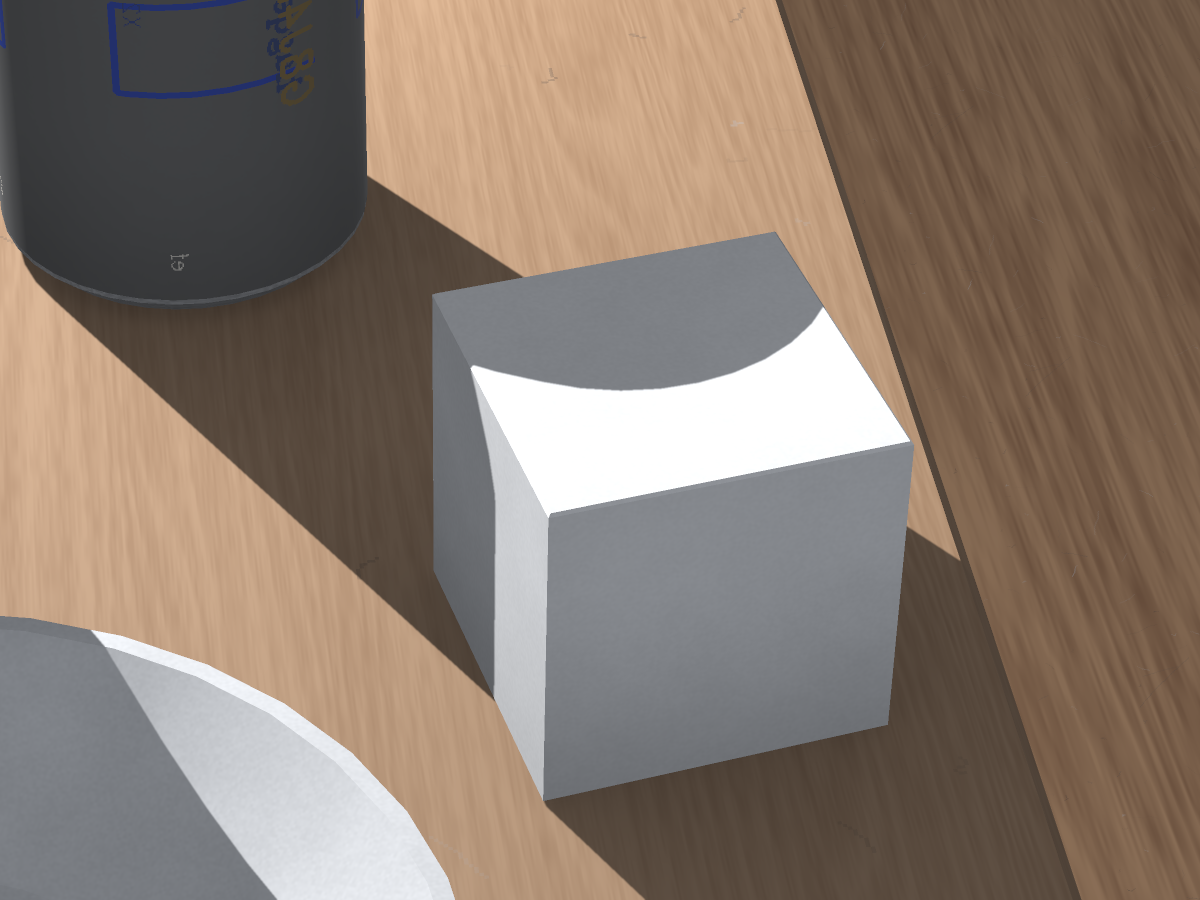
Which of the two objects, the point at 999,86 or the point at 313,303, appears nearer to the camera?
the point at 313,303

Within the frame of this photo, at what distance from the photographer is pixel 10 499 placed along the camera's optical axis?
63.2 centimetres

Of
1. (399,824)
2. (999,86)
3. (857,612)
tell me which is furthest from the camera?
(999,86)

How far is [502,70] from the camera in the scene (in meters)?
0.737

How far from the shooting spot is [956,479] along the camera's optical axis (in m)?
2.153

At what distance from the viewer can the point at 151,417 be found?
0.650 meters

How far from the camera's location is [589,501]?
0.546m

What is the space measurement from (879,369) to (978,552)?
4.754ft

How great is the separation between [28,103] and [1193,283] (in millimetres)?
1715

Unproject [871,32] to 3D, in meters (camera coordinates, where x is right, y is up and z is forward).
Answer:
(0.179, 0.275, 2.519)

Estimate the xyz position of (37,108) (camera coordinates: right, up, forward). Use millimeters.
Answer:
(-96, 58, 652)

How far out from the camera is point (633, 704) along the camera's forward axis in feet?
1.875

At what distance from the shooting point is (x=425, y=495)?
2.083 feet

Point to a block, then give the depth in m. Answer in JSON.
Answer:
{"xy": [666, 511], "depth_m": 0.550}

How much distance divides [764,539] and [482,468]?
4.6cm

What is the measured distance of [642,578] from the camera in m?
0.557

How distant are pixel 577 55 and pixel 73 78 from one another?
0.130m

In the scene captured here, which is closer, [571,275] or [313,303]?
[571,275]
